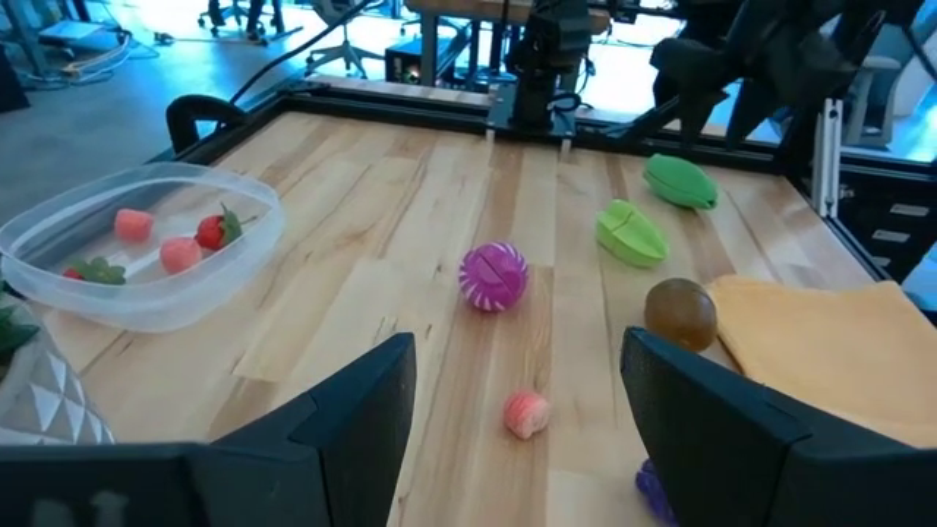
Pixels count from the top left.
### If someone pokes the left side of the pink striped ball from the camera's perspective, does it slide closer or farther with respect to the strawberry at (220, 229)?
Farther

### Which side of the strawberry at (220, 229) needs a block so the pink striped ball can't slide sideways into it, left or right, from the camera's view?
Right

